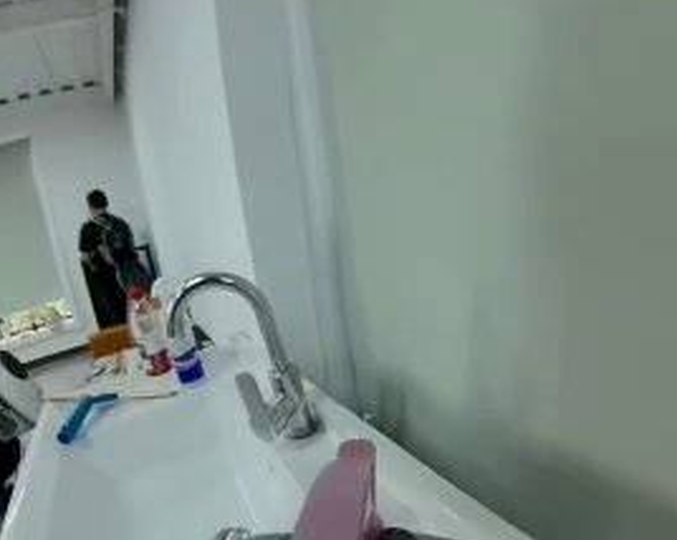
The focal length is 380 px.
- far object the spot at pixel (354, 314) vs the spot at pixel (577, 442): the spot at pixel (354, 314)
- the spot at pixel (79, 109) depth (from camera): 346.6 centimeters
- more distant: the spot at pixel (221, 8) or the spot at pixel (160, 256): the spot at pixel (160, 256)
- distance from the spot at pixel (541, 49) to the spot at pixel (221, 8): 61.1 centimeters
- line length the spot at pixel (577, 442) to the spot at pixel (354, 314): 52.3 centimeters
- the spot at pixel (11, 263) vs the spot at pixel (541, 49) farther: the spot at pixel (11, 263)
